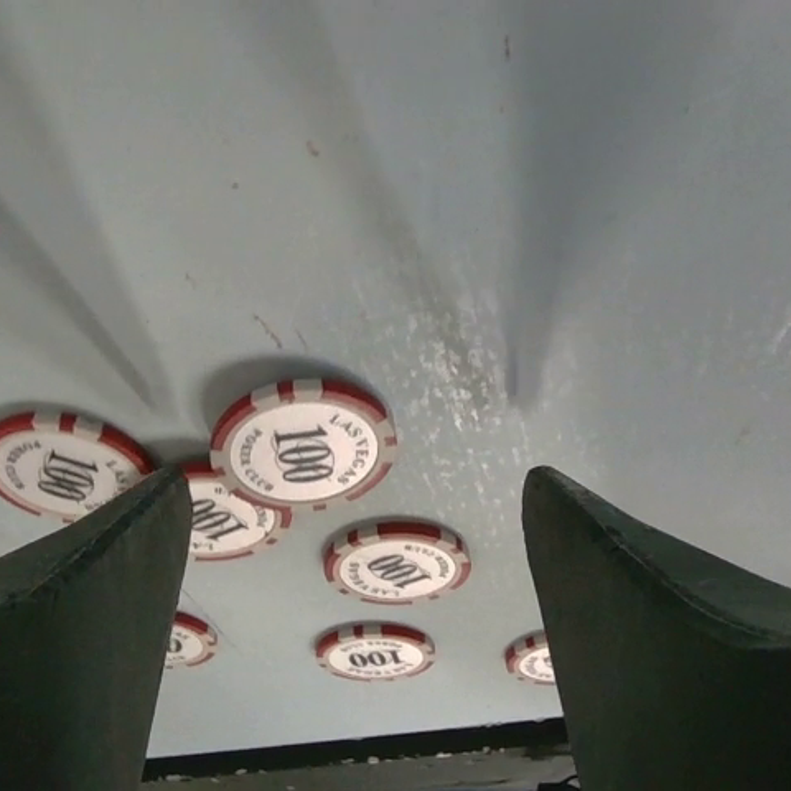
Could you tell me whether the red-and-white chip near (305, 440) would fit into a gap 2.7 inches wide? Return a boolean. -> true
